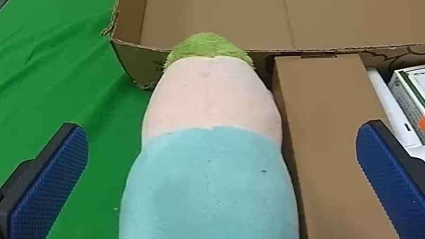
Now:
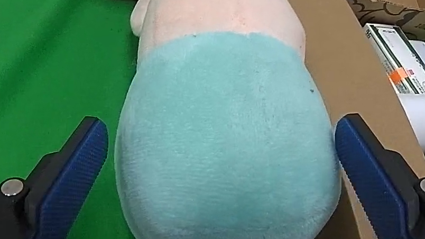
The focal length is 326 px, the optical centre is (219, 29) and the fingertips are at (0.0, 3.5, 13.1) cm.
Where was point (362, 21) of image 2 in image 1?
[388, 70]
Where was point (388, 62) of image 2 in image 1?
[417, 109]
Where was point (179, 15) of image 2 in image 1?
[161, 116]
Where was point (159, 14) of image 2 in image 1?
[149, 115]
